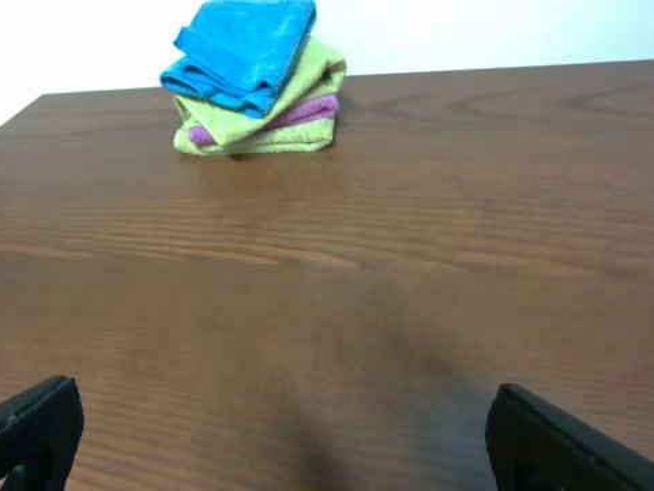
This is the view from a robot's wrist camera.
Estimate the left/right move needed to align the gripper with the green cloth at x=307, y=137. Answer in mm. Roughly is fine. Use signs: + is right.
25
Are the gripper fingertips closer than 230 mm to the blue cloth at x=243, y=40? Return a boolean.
false
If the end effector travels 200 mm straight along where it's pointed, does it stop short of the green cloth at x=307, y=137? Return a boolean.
true
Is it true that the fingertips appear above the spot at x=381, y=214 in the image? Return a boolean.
false
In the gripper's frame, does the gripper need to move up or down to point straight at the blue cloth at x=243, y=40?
up
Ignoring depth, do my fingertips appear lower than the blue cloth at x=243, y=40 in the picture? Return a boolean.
true
